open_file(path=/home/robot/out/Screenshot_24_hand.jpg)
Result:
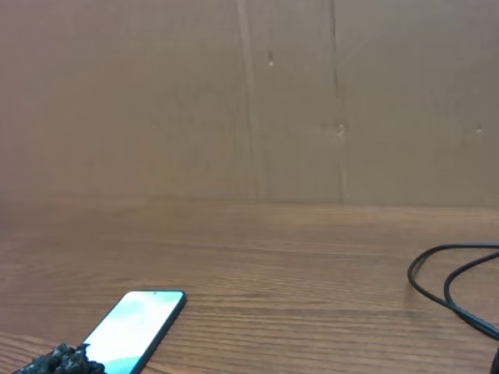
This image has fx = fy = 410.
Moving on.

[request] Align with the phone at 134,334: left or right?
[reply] Left
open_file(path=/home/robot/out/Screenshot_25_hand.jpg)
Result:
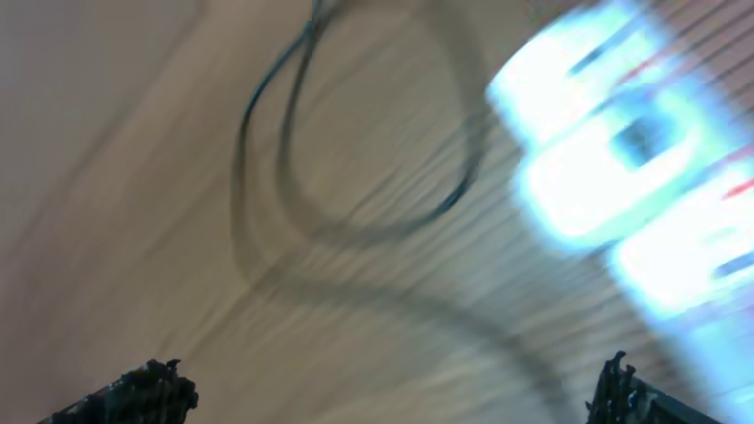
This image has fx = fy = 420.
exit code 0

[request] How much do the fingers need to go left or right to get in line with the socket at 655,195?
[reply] Right 10.1 cm
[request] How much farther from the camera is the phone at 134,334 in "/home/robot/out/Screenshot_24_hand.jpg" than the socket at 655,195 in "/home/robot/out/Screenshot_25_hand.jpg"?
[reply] 23.9 cm
